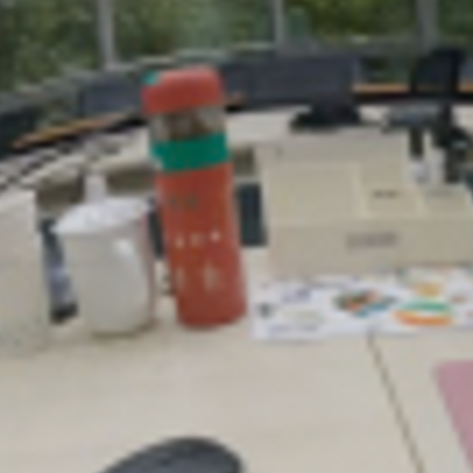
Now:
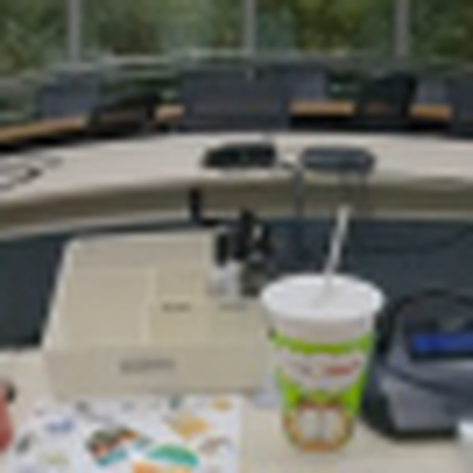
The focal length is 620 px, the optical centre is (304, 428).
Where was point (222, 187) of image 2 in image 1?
hidden
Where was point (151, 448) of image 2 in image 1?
[402, 303]
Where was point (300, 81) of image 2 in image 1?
[334, 68]
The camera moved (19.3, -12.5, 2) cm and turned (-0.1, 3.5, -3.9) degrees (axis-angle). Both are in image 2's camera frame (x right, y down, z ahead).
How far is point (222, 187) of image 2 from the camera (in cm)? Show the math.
In image 1: hidden, so can't triangulate
Estimated depth ≈ 151.2 cm
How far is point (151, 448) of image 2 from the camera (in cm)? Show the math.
In image 1: (402, 303)
Lens distortion: small
Without the rotation = (402, 303) rotated by (0.1, -3.5, 3.9) degrees = (372, 309)
Parallax in x = 372 - 151 = 221 px
Pixels from centre = 372 - 304 = 68 px
Depth = (focal length × move right - pixels from centre × move ahead) / parallax = (620 × 19.3 - 68 × 2) / 221 = (11966 - 136) / 221 = 11830 / 221 = 53.5 cm
